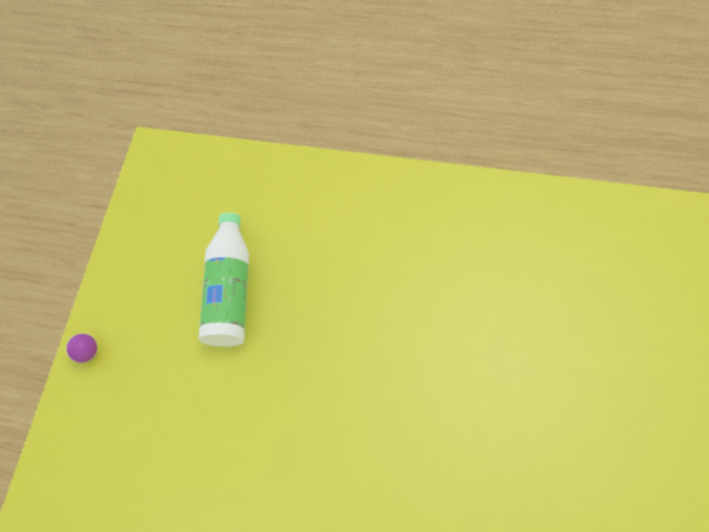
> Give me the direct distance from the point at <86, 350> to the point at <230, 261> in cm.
22.7
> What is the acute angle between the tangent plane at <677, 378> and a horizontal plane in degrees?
0
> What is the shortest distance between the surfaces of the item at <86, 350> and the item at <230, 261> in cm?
14.9
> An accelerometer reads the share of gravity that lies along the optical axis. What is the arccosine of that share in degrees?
23
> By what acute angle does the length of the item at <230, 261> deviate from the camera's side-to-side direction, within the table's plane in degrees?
90
